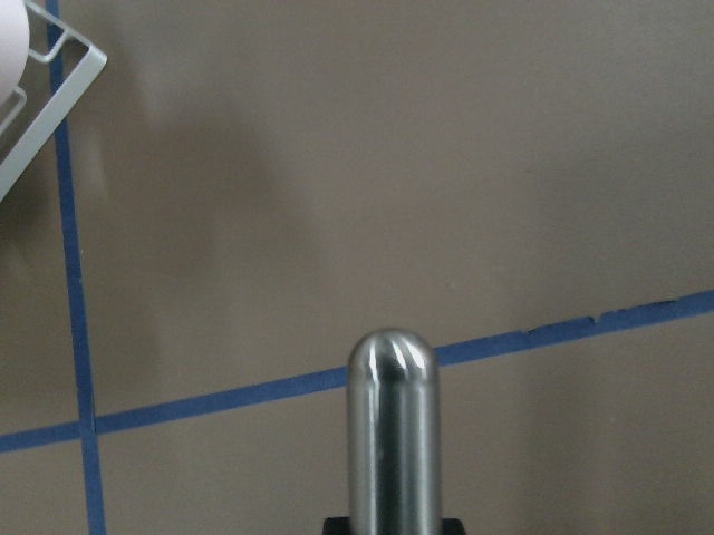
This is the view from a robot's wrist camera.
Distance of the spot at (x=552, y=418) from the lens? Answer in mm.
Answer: 239 mm.
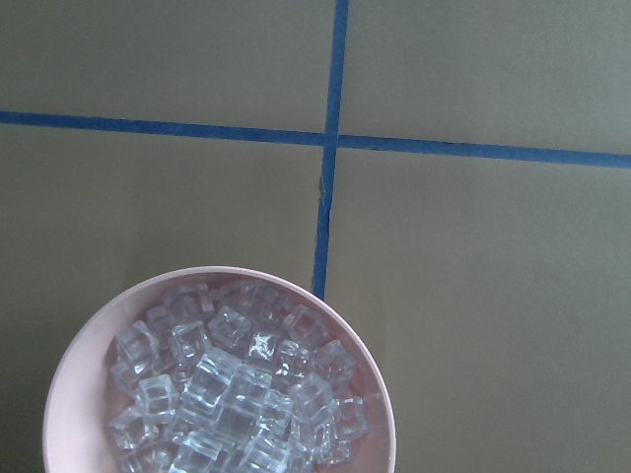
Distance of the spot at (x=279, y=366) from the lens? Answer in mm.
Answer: 302 mm.
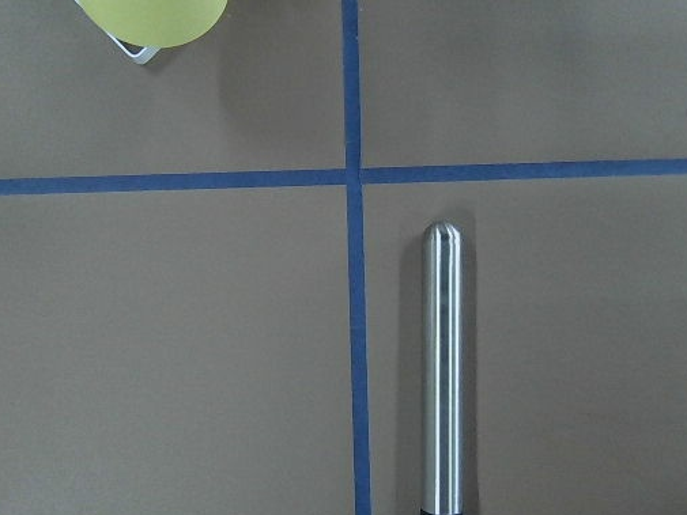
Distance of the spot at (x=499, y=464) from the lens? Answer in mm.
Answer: 394 mm.
